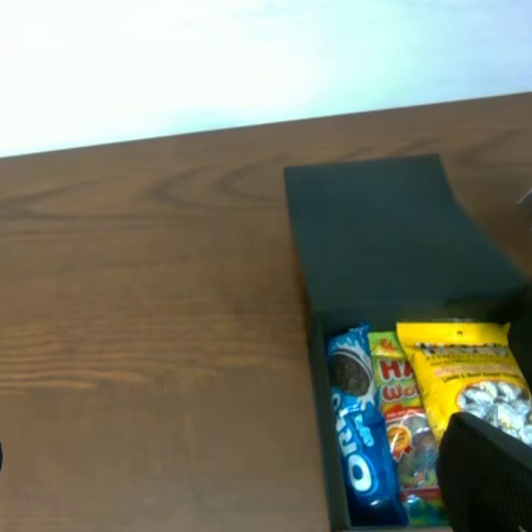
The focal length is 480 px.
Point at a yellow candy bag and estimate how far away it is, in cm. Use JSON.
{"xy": [469, 376], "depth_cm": 41.8}
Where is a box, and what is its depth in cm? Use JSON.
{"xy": [404, 263], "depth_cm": 48.1}
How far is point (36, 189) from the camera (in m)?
0.655
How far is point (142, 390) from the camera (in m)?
0.500
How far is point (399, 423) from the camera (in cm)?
43.9
